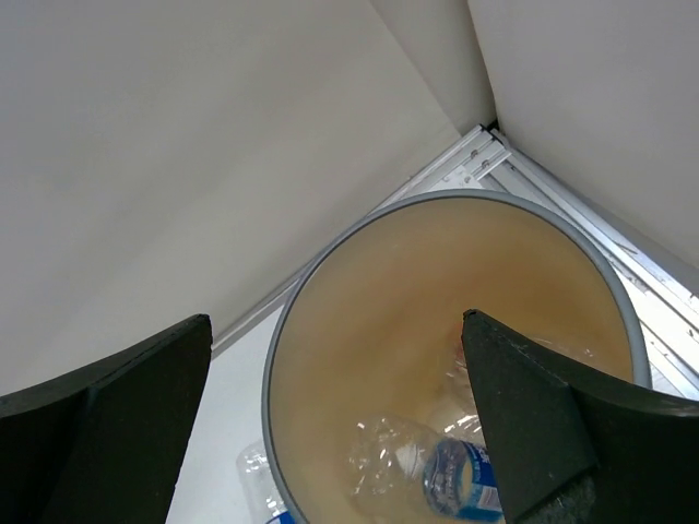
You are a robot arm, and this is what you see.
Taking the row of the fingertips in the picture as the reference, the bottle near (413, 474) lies below it.
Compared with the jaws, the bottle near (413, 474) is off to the right.
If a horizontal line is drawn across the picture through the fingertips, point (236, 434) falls below it.
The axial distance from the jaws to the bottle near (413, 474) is 2.4 cm.
